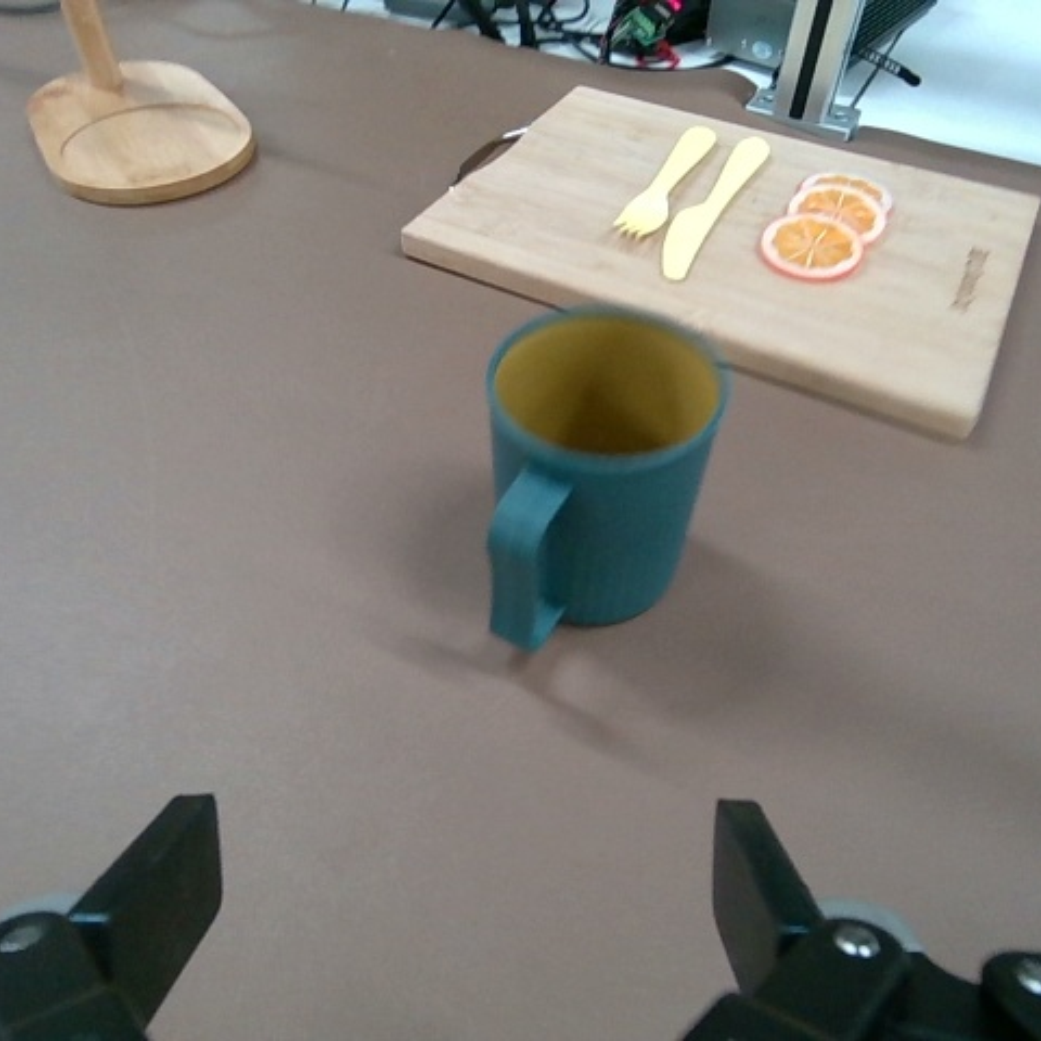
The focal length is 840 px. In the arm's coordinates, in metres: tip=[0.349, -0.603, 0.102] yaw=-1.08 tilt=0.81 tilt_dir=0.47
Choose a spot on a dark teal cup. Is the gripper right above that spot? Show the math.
Dark teal cup: at (606, 395)
Spot straight below the gripper: (481, 994)
Offset right in the image ≈ 0.049 m
Offset up in the image ≈ 0.202 m
Image right, in the arm's axes = (cos(yaw), sin(yaw)) = (cos(-1.08), sin(-1.08)) = (0.471, -0.882)
Image up, in the arm's axes = (-sin(yaw), cos(yaw)) = (0.882, 0.471)
Move = offset right * image right + offset up * image up = 0.049 * (0.471, -0.882) + 0.202 * (0.882, 0.471) = (0.201, 0.052) m
Target = tip + move = (0.349, -0.603) + (0.201, 0.052) = (0.550, -0.551) m
Distance to move = sqrt(0.201^2 + 0.052^2) = 0.208 m
Lined up (within 0.02 m)? 0.208 >= 0.02, so no
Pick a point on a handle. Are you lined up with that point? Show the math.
Handle: at (523, 617)
Spot straight below the gripper: (481, 994)
Offset right in the image ≈ 0.015 m
Offset up in the image ≈ 0.119 m
Image right, in the arm's axes = (cos(yaw), sin(yaw)) = (cos(-1.08), sin(-1.08)) = (0.471, -0.882)
Image up, in the arm's axes = (-sin(yaw), cos(yaw)) = (0.882, 0.471)
Move = offset right * image right + offset up * image up = 0.015 * (0.471, -0.882) + 0.119 * (0.882, 0.471) = (0.112, 0.043) m
Target = tip + move = (0.349, -0.603) + (0.112, 0.043) = (0.461, -0.560) m
Distance to move = sqrt(0.112^2 + 0.043^2) = 0.120 m
Lined up (within 0.02 m)? 0.120 >= 0.02, so no
